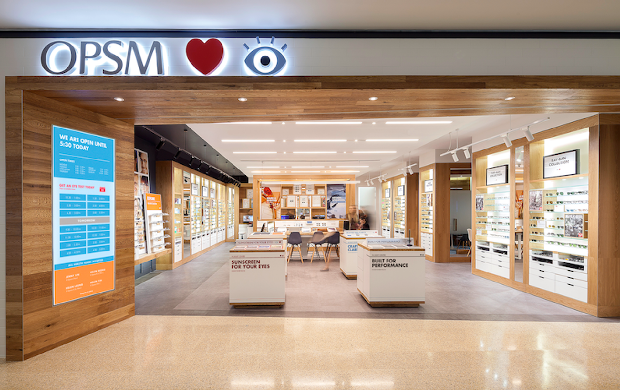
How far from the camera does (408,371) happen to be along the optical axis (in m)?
3.00

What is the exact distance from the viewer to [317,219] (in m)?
12.2

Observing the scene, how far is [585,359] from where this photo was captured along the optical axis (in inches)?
128

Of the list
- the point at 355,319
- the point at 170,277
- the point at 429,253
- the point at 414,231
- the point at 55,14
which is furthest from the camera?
the point at 414,231

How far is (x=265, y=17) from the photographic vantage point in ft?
10.5

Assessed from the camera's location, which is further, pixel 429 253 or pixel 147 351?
pixel 429 253

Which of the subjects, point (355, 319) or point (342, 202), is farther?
point (342, 202)

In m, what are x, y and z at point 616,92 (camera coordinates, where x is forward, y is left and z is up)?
(3.43, -3.34, 1.12)

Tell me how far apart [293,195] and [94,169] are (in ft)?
28.4

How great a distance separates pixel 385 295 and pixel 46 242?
14.4ft

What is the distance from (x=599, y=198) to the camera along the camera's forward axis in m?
4.45

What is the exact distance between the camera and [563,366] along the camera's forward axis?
10.2ft

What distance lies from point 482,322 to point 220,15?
4919mm

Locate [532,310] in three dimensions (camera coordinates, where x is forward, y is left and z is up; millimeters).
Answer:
(4750, -3369, -1752)

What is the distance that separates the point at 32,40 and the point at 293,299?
15.7 ft

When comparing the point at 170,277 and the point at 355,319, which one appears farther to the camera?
the point at 170,277

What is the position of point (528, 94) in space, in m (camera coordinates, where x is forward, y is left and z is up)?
(3.46, -2.41, 1.11)

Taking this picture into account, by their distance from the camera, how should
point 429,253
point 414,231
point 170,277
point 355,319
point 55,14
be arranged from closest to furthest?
point 55,14
point 355,319
point 170,277
point 429,253
point 414,231

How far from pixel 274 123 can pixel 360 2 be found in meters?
3.05

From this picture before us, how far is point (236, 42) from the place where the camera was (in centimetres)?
342

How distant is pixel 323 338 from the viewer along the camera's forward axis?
12.2 feet

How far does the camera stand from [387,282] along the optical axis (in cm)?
488

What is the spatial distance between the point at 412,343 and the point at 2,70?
541cm
